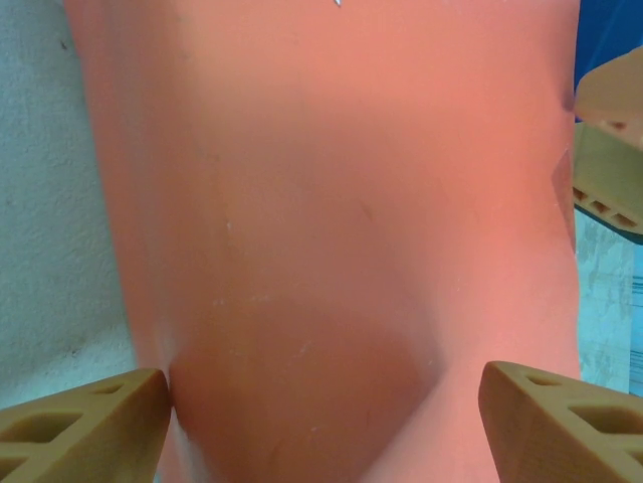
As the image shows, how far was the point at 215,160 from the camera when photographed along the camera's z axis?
0.076 m

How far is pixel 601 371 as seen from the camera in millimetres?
438

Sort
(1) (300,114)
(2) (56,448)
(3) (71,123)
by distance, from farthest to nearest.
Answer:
1. (3) (71,123)
2. (1) (300,114)
3. (2) (56,448)

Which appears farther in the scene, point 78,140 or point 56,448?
point 78,140

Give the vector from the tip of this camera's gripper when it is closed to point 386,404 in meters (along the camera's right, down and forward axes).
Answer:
(0.016, 0.007, 0.004)

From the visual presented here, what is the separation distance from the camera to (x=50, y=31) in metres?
0.101

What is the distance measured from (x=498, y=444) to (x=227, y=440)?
59 mm

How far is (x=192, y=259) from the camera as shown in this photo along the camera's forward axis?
78 mm

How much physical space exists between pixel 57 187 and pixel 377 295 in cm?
8.8

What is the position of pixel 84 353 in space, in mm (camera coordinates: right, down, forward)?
(-66, 32, 110)

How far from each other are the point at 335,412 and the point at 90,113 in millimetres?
98

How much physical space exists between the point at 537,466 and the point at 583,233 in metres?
0.375

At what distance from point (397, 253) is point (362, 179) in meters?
0.021

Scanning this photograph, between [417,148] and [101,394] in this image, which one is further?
[417,148]

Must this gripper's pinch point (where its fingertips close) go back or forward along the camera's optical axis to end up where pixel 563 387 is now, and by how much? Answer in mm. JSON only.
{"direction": "back", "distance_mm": 19}

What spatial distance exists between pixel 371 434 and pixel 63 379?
8.4cm

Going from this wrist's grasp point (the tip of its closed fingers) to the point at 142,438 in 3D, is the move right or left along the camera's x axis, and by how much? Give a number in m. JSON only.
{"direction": "left", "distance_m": 0.038}

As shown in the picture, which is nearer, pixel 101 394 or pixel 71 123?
pixel 101 394

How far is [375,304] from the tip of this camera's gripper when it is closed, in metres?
0.023

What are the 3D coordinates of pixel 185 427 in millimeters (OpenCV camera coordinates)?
(-30, 43, 88)

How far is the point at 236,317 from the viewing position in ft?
0.256

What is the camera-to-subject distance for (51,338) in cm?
10.4

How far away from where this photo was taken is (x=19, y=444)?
0.200ft

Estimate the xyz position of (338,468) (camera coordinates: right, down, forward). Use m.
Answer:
(0.005, 0.053, 0.089)

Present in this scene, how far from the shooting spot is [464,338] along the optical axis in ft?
0.374

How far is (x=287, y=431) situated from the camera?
0.083m

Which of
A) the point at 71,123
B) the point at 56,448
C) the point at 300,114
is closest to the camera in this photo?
the point at 56,448
